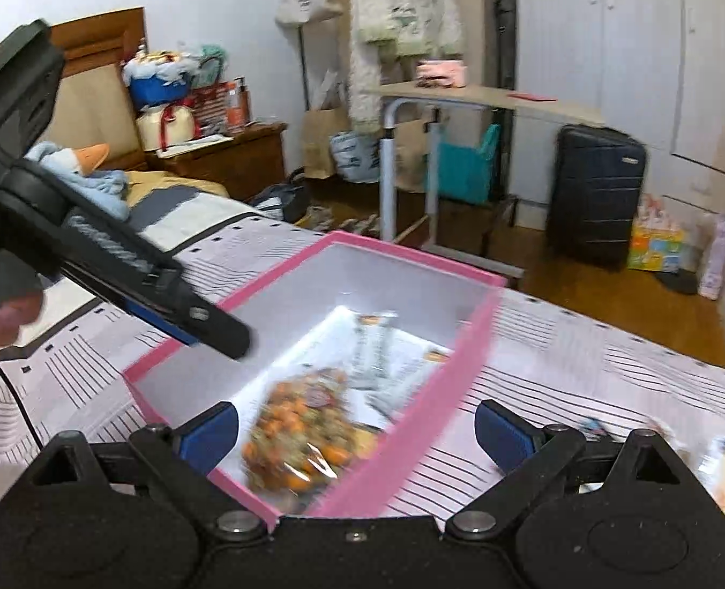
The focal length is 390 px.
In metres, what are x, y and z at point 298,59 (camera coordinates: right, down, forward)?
(-0.299, -1.138, 1.675)

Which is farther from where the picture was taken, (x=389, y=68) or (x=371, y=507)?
(x=389, y=68)

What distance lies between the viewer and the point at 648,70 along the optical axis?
1.076 m

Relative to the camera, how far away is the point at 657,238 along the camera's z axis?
4.317 feet

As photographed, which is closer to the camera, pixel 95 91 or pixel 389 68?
pixel 95 91

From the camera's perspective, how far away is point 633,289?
1312 mm

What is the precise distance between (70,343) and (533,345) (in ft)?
2.122

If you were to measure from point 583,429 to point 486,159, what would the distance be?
4.460 ft

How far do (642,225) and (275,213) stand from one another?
4.627 ft

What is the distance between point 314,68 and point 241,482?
1904mm

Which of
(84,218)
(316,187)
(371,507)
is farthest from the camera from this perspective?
(316,187)

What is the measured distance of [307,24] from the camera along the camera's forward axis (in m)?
1.566

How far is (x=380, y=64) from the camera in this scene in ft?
4.213

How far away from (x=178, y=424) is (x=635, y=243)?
66.12 inches

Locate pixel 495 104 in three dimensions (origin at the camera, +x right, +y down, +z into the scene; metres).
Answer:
(0.292, -0.420, 0.776)

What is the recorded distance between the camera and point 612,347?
43.3 centimetres

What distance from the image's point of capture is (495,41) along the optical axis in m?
1.509

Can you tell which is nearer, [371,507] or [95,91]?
[371,507]

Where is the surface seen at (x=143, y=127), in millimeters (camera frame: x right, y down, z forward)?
(-699, -551, 1074)

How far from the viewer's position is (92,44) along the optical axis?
34.99 inches

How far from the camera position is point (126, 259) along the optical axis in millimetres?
131

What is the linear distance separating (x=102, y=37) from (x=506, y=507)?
1.513 metres

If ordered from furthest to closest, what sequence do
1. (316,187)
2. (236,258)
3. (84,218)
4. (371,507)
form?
(316,187) > (236,258) > (371,507) > (84,218)
